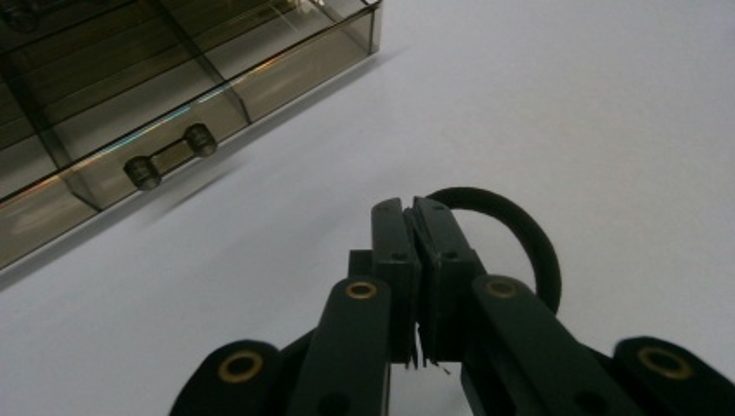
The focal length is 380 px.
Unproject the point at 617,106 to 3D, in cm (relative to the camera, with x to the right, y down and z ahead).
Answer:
(13.2, -5.4, 19.7)

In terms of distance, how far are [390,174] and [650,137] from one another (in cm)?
13.7

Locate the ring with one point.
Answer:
(531, 252)

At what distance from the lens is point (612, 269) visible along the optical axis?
0.528 ft

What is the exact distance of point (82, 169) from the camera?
13.1 centimetres

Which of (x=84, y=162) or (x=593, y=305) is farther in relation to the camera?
(x=593, y=305)

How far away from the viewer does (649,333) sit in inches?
5.92

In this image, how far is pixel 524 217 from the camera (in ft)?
0.315

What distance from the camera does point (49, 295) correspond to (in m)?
0.144

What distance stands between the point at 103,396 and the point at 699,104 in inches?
12.05

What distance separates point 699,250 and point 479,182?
0.101 meters

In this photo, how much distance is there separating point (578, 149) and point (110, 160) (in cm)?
20.4

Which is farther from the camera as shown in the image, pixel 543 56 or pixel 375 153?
pixel 543 56

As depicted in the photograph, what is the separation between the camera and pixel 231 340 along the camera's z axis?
141 mm

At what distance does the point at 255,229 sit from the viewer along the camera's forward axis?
6.26 inches

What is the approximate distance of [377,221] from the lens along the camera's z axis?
91mm

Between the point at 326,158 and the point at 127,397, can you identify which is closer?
the point at 127,397

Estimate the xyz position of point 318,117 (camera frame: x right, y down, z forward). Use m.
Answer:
(-0.024, -0.045, 0.184)
